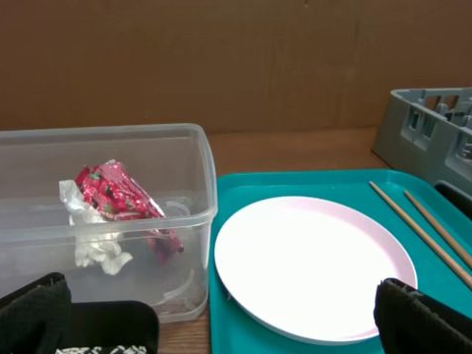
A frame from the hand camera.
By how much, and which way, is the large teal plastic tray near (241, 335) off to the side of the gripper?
0.014 m to the right.
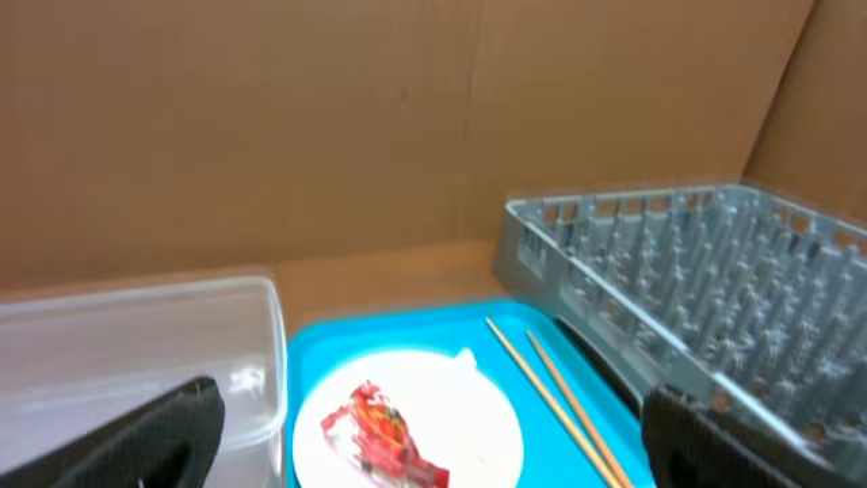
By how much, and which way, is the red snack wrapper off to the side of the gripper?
0.057 m to the left.
